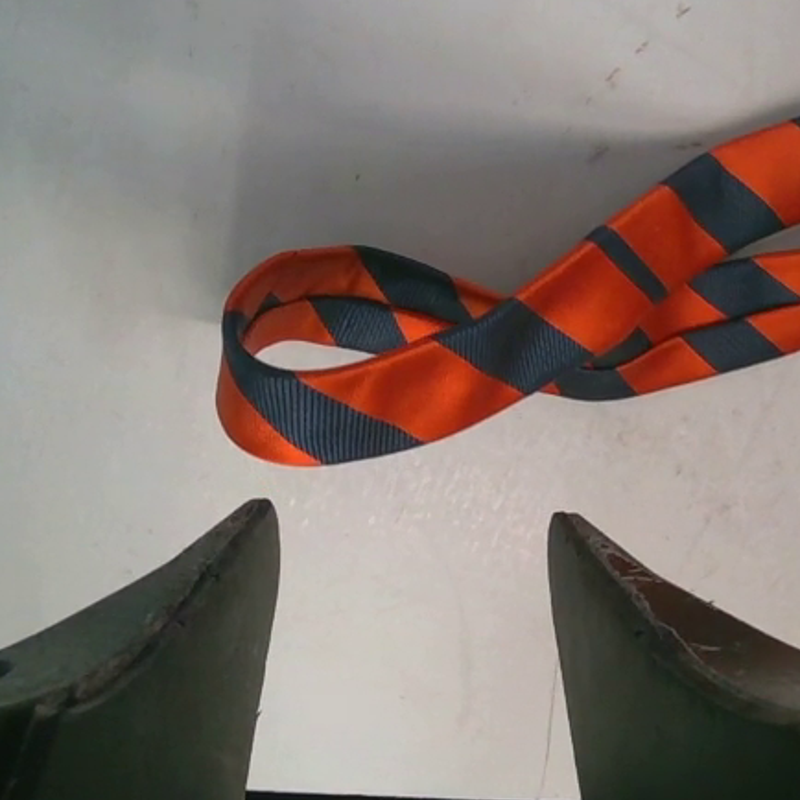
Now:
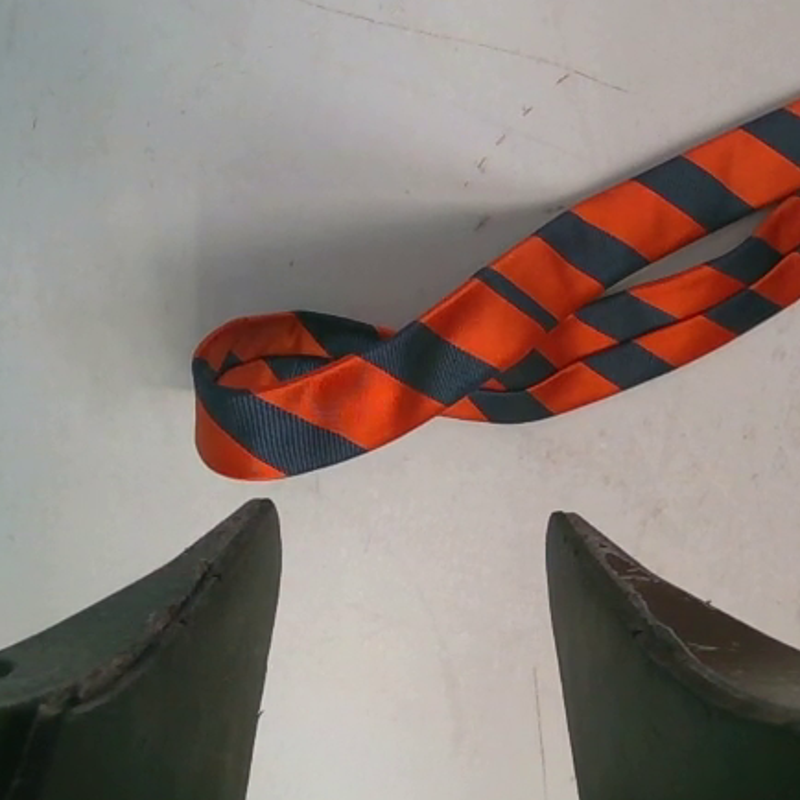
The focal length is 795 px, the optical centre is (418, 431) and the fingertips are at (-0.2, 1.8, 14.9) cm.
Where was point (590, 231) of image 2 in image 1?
[729, 183]
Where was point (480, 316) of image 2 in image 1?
[587, 290]
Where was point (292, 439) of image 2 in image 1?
[336, 428]
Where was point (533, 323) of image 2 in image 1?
[642, 296]
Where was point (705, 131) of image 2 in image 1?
out of view
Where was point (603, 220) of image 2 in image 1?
[746, 170]
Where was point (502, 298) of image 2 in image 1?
[614, 266]
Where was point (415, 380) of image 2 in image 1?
[498, 369]
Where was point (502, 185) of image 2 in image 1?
[632, 106]
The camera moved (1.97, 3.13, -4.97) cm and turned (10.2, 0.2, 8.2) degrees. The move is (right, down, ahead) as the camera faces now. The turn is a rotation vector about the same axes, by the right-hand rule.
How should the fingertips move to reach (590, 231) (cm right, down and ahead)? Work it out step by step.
Same point in image 1: (729, 183)
Lens distortion: small
Corrected for the turn = (729, 183) rotated by (-10.2, -0.2, -8.2) degrees = (686, 292)
Disparity in x = 686 - 590 = 96 px
Pixels from centre = 686 - 418 = 268 px
Depth = (focal length * move right - pixels from centre * move ahead) / disparity = (795 * 1.97 - 268 * (-4.97)) / 96 = (1566.15 - (-1331.96)) / 96 = 2898.11 / 96 = 30.2 cm
Right of the camera = (x - centre x) * depth / focal length = (590 - 418) * 30.2 / 795 = 6.5 cm
Down from the camera = (y - centre y) * depth / focal length = (231 - 431) * 30.2 / 795 = -7.6 cm
Offset = (right, down, depth) - fingertips = (6.5, -7.6, 30.2) - (-0.2, 1.8, 14.9) = (6.7, -9.4, 15.3) cm
Between the fingers? no
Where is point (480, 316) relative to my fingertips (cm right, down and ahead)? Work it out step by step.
Same point in image 1: (587, 290)
Lens distortion: small
Corrected for the turn = (587, 290) rotated by (-10.2, -0.2, -8.2) degrees = (570, 411)
Disparity in y = 411 - 316 = 95 px
Pixels from centre = 411 - 431 = -20 px
Depth = (focal length * move down - pixels from centre * move ahead) / disparity = (795 * 3.13 - (-20) * (-4.97)) / 95 = (2488.35 - 99.4) / 95 = 2388.95 / 95 = 25.1 cm
Right of the camera = (x - centre x) * depth / focal length = (480 - 418) * 25.1 / 795 = 2.0 cm
Down from the camera = (y - centre y) * depth / focal length = (316 - 431) * 25.1 / 795 = -3.6 cm
Offset = (right, down, depth) - fingertips = (2.0, -3.6, 25.1) - (-0.2, 1.8, 14.9) = (2.2, -5.4, 10.2) cm
Between the fingers? no
